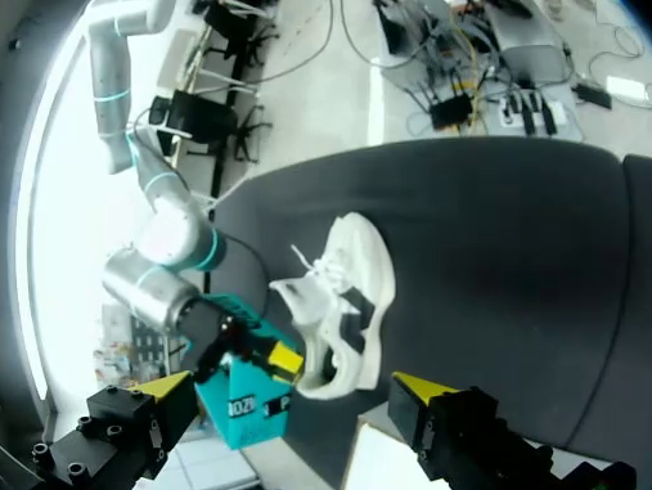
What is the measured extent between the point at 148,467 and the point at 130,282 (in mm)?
390

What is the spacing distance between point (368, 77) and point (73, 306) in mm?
3655

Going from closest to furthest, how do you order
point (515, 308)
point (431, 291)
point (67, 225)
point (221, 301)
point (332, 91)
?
point (515, 308) → point (431, 291) → point (221, 301) → point (332, 91) → point (67, 225)

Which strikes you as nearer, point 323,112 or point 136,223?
point 323,112

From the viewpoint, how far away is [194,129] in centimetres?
196.9

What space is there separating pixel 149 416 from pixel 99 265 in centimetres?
332.2

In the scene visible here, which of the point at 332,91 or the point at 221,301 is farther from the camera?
the point at 332,91

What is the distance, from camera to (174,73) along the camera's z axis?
2.62 meters

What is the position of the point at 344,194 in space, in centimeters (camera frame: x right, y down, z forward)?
(3.4, -9.2, 49.4)

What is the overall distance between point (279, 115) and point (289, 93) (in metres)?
0.23

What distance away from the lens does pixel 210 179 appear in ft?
10.39

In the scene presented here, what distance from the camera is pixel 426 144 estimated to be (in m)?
0.37

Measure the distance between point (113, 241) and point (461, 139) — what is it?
3276 millimetres

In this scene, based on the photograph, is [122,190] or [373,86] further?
[122,190]

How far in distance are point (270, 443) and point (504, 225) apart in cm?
266.3

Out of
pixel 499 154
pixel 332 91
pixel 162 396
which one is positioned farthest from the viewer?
pixel 332 91

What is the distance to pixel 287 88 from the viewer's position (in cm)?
217.8

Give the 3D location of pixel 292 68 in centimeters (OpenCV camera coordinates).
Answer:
(-23.6, -152.5, 196.9)

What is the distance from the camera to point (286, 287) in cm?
34.0

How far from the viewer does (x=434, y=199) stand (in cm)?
35.7

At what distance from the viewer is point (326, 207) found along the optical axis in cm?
52.9

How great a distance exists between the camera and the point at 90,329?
7.224 feet

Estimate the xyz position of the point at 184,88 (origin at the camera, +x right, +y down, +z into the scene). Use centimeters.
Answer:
(-158.0, -192.5, 251.0)
